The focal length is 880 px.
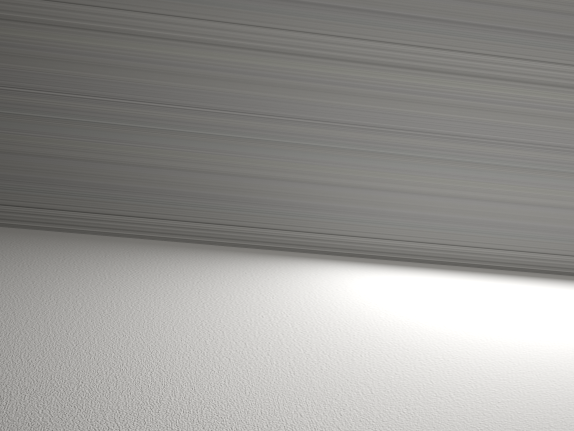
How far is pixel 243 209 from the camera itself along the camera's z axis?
3868mm

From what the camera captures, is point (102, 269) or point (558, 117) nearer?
point (102, 269)

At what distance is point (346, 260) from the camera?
12.8 feet

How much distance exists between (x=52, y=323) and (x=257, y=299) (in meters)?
0.78

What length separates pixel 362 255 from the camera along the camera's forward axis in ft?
13.1

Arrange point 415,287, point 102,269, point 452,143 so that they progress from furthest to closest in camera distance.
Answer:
point 452,143 > point 415,287 > point 102,269

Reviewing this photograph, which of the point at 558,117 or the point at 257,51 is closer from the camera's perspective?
the point at 257,51

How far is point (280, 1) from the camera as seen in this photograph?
3709 mm

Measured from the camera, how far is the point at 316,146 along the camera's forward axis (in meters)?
3.86

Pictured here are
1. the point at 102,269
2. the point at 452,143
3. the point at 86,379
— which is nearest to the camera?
the point at 86,379

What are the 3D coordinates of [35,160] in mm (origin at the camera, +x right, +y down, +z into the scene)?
(-1059, -232, 3692)

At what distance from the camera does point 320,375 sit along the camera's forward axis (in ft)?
8.19

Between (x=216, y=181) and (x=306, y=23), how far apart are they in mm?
781

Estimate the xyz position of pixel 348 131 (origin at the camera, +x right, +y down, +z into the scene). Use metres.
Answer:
(0.27, -0.37, 3.87)

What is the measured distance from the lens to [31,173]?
12.1 ft

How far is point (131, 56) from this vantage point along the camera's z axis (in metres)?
3.66

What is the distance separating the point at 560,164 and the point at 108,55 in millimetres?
2075

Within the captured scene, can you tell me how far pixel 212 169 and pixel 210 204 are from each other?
15 cm

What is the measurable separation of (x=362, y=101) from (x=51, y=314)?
174 centimetres

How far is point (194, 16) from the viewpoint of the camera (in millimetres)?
3667

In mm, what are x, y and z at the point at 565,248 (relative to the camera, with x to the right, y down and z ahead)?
(1289, 151, 4133)

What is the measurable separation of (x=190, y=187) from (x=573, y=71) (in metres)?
1.79
